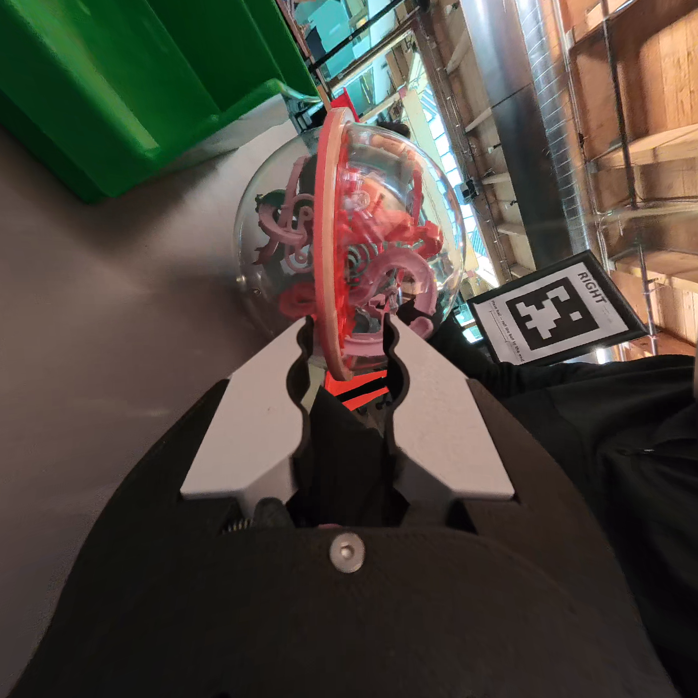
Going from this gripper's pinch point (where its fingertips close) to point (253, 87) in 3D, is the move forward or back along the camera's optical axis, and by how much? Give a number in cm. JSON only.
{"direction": "forward", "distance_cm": 14.2}

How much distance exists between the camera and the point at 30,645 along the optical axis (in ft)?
0.239

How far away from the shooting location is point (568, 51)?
3.027 meters

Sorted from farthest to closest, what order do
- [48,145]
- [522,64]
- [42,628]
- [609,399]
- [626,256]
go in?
[626,256] > [522,64] > [609,399] > [48,145] > [42,628]

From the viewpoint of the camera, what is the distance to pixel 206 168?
246 mm

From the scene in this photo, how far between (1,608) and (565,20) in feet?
16.201

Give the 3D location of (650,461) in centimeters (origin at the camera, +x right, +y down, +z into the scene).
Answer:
(27.2, 10.1, 26.4)

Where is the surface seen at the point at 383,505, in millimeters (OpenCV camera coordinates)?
(38, 173, 324)

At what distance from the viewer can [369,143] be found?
0.491 ft

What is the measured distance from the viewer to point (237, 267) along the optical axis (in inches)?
6.88

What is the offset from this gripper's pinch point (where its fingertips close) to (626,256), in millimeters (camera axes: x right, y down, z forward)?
(3465, -1145, 3509)

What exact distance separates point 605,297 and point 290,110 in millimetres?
828

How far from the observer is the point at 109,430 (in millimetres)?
106

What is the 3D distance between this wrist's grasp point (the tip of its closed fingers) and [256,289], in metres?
0.057

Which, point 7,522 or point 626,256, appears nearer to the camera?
point 7,522

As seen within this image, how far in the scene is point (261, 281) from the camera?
162 millimetres

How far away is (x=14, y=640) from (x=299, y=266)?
0.148 metres

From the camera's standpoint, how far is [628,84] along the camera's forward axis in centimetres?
296.1

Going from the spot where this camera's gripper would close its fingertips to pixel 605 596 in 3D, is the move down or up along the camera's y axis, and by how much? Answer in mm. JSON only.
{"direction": "down", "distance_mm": 56}

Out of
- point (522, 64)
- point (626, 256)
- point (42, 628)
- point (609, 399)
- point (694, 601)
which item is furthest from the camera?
point (626, 256)

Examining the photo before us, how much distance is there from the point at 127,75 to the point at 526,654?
1.070ft

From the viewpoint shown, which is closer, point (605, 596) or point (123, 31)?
point (605, 596)

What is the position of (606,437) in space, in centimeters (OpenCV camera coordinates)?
(26.6, 9.2, 30.3)

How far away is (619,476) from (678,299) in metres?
4.983

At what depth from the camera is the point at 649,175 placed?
3161 millimetres

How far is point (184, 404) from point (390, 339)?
101mm

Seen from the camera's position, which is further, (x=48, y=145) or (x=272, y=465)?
(x=48, y=145)
